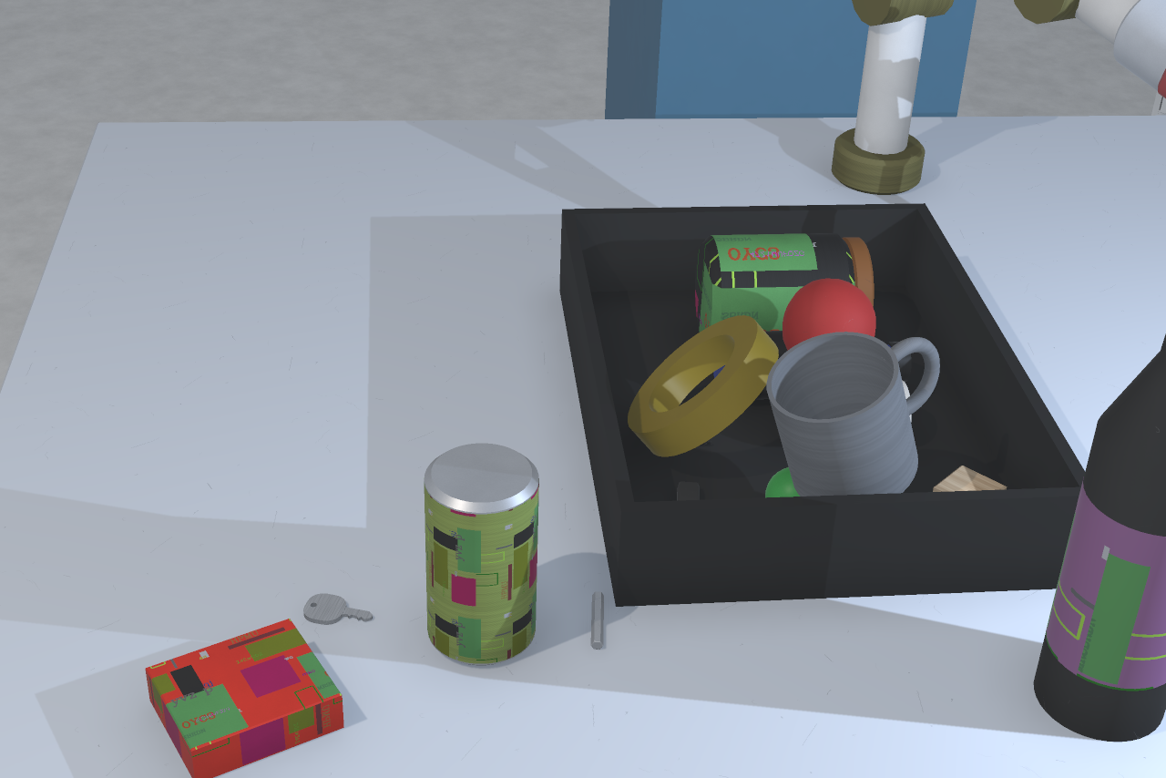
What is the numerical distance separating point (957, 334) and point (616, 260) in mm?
281

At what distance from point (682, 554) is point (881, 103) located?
0.641m

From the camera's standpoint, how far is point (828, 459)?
1027 millimetres

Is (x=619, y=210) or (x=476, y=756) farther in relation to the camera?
(x=619, y=210)

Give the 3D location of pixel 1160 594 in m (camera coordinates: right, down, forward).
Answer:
(0.313, 0.111, 0.898)

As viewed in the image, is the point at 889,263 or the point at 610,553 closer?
the point at 610,553

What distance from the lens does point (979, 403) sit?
1220 mm

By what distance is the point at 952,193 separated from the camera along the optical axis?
1.553 m

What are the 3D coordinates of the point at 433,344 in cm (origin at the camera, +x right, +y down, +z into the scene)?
(-11.7, -3.5, 129.7)

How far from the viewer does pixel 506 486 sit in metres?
0.941

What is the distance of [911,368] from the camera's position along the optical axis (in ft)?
4.220

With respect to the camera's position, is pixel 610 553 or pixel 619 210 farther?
pixel 619 210

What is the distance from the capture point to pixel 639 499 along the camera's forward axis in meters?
1.133

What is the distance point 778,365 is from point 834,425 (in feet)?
0.224

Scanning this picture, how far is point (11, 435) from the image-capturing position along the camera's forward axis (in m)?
1.176

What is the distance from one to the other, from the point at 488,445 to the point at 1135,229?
2.586ft

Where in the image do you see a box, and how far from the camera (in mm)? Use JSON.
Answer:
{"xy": [244, 700], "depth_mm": 926}

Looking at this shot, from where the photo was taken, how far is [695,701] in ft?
3.198
